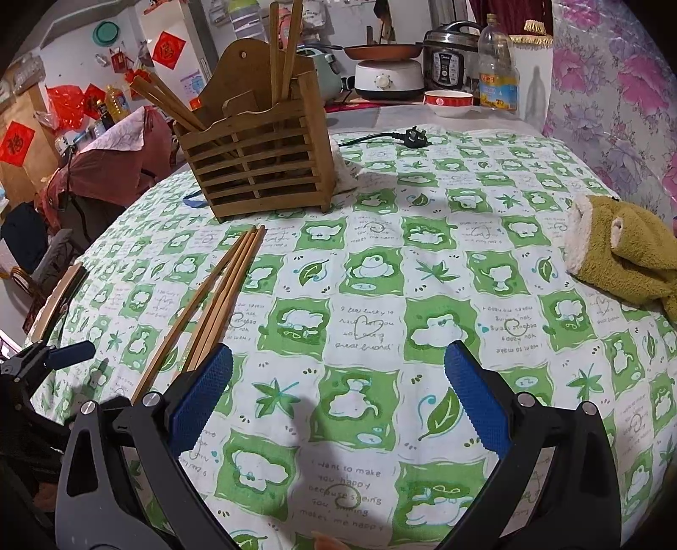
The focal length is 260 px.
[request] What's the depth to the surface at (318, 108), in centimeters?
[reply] around 21.9 centimeters
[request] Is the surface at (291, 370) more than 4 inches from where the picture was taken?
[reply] yes
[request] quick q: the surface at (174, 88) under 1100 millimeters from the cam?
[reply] no
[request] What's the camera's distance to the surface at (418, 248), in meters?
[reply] around 0.191 meters
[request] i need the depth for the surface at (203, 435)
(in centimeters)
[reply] around 11.6 centimeters
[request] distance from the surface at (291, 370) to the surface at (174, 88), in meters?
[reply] around 2.793 meters
